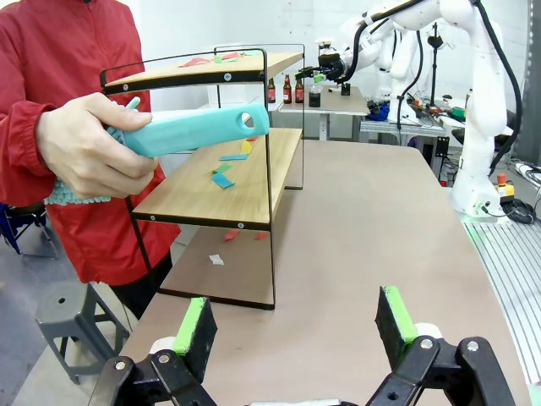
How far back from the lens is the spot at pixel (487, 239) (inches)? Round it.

Around 31 inches.

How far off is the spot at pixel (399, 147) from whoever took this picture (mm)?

It's about 1055 millimetres away.

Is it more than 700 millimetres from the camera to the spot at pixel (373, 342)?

no

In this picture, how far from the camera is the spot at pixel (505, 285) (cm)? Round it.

63 centimetres.

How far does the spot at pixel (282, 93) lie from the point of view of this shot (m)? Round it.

Its depth is about 2.13 metres.

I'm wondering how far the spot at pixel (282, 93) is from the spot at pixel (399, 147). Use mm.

roughly 1296 millimetres

